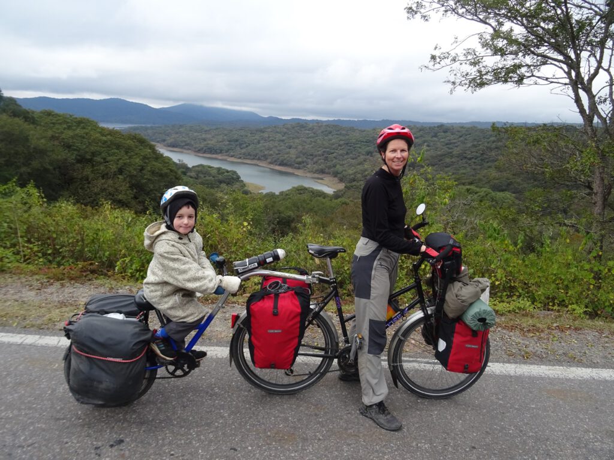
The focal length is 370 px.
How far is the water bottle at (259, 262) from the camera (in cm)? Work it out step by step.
Edges: (233, 268), (285, 252)
Actual span ≈ 36.9 cm
Span in the image = √((285 - 233)² + (268 - 252)²) = 54 px
Distance from the camera = focal length × actual span / span in the image = 370 × 36.9 / 54 = 252.8 cm
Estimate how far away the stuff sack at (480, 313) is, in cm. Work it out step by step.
Edges: (470, 304), (493, 326)
Actual span ≈ 21.2 cm
Span in the image = √((493 - 470)² + (326 - 304)²) = 32 px
Distance from the camera = focal length × actual span / span in the image = 370 × 21.2 / 32 = 245.1 cm
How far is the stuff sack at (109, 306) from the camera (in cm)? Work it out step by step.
Edges: (84, 307), (139, 311)
Actual span ≈ 37.7 cm
Span in the image = √((139 - 84)² + (311 - 307)²) = 55 px
Distance from the camera = focal length × actual span / span in the image = 370 × 37.7 / 55 = 253.6 cm
